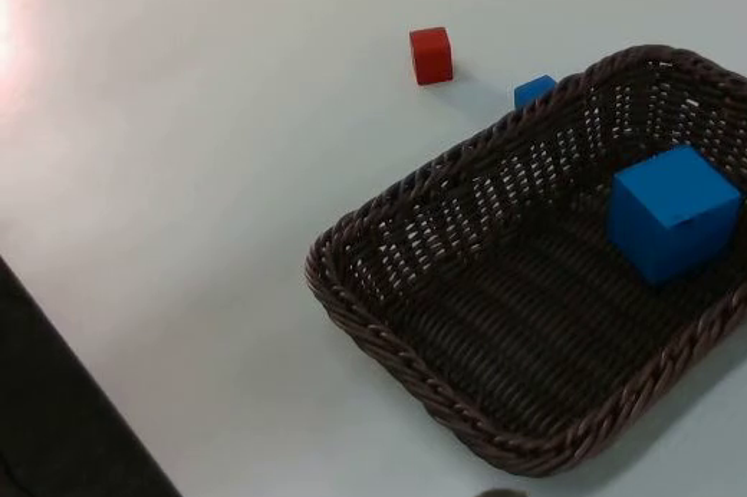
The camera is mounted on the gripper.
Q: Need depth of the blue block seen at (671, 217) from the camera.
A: 0.470 metres.
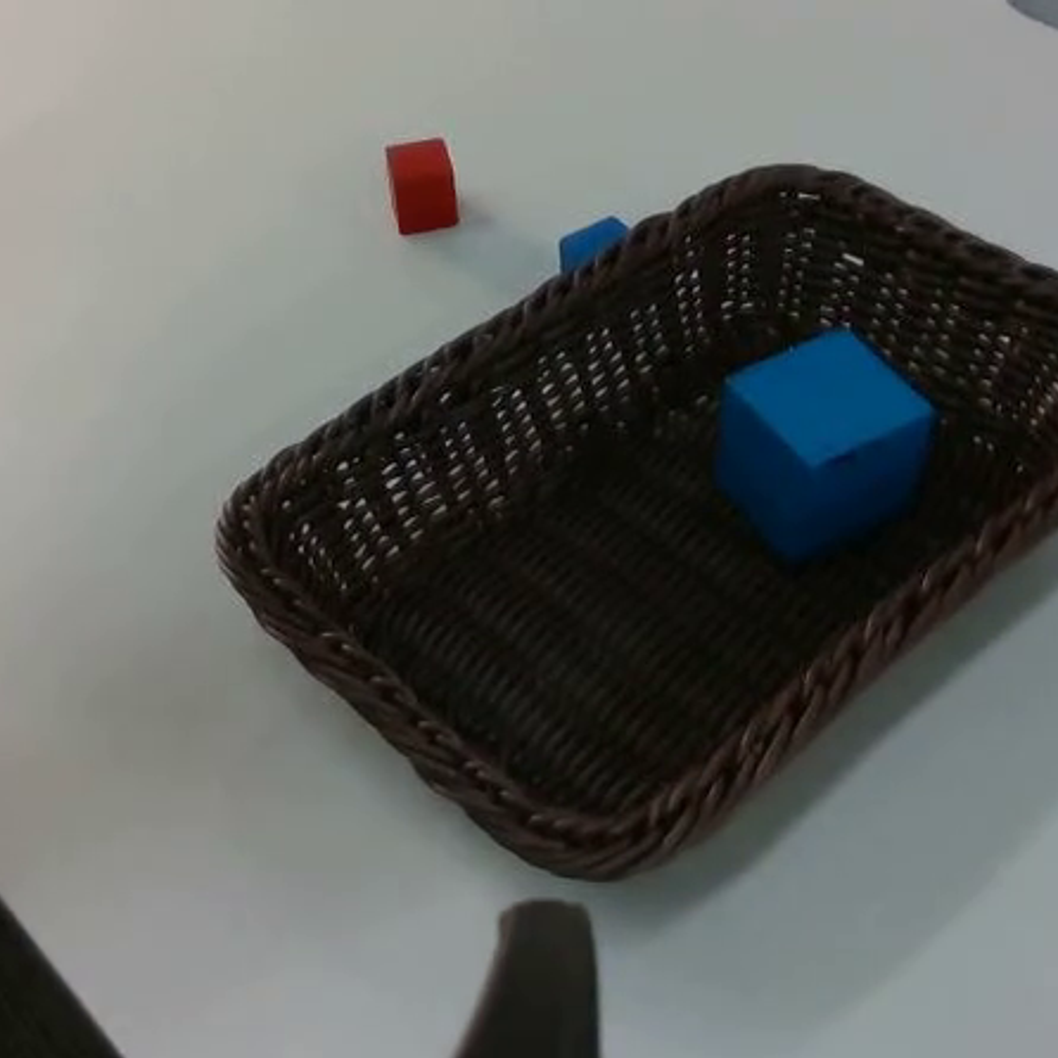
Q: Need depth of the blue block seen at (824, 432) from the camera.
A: 0.475 metres.
